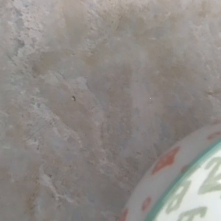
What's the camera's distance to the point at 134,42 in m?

About 0.134 m

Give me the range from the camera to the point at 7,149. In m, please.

About 0.120 m

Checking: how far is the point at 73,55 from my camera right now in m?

About 0.126 m

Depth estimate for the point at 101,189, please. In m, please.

About 0.131 m

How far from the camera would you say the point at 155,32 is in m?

About 0.136 m

